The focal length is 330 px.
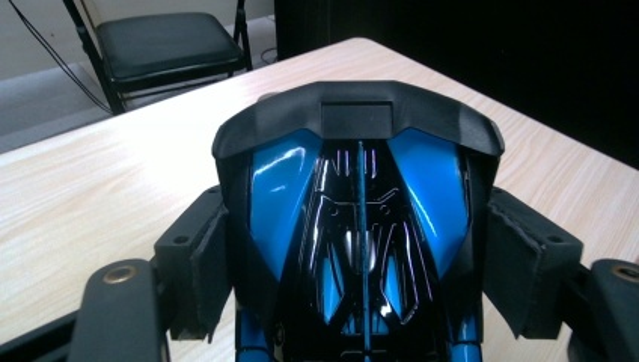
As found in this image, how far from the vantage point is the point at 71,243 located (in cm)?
25.6

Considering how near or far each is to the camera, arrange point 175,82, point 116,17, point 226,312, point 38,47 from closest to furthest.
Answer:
point 226,312 → point 175,82 → point 38,47 → point 116,17

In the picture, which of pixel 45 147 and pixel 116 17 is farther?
pixel 116 17

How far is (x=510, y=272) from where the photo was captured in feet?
0.223

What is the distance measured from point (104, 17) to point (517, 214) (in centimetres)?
152.3

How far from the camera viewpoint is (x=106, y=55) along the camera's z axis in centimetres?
93.1

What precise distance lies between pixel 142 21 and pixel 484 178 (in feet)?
4.205

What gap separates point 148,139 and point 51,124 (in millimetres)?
998

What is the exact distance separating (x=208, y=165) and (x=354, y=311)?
28.8cm

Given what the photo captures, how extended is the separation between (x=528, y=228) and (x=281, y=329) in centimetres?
5.5

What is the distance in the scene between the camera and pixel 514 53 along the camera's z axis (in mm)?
790

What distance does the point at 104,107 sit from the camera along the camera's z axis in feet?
3.755

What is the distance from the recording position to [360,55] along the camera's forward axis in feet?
1.718

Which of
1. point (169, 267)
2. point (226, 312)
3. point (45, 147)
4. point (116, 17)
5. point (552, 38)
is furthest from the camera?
point (116, 17)

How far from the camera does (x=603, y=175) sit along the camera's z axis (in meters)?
0.365

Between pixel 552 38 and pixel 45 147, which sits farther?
pixel 552 38

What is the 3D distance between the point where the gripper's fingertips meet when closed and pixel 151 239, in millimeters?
214

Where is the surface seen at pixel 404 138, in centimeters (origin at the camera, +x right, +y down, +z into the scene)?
(2.0, -1.0, 7.7)

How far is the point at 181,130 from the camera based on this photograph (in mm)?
361

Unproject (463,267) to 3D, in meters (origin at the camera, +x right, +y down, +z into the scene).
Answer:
(0.032, 0.019, 0.072)

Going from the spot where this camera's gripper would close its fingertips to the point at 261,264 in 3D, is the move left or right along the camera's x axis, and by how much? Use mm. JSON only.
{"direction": "left", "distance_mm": 23}

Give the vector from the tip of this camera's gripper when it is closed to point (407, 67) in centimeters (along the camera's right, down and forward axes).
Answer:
(12.6, -18.5, 39.3)

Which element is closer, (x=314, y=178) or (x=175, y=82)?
(x=314, y=178)

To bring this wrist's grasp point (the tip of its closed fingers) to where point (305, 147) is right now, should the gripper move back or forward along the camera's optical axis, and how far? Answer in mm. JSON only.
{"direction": "back", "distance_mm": 37}

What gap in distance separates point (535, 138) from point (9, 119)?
1.429 meters

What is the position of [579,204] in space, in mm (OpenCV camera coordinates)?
(264, 23, 330)

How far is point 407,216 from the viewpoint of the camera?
73 millimetres
